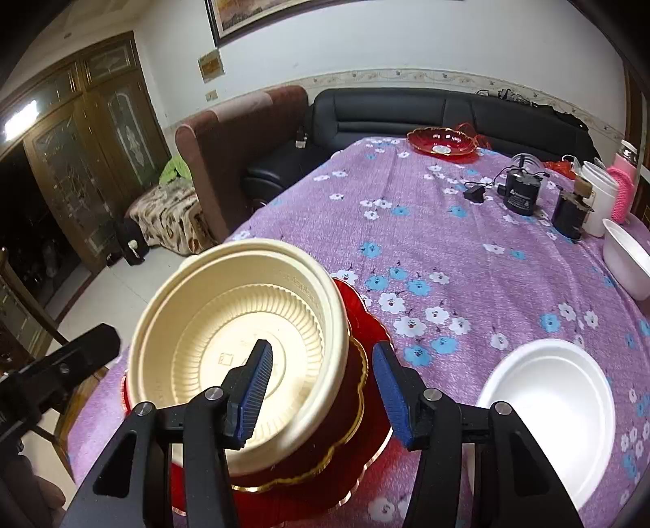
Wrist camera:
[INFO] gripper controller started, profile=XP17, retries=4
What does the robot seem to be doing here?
It seems to be handling or stacking bowls and plates on a table.
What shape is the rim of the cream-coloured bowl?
Its rim is round.
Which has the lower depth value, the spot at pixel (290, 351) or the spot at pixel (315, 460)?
That would be the spot at pixel (315, 460).
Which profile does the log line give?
XP17
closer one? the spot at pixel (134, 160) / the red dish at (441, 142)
The red dish at (441, 142) is nearer the lens.
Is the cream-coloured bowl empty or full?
The cream-coloured bowl is empty.
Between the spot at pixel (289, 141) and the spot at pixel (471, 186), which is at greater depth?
That would be the spot at pixel (289, 141).
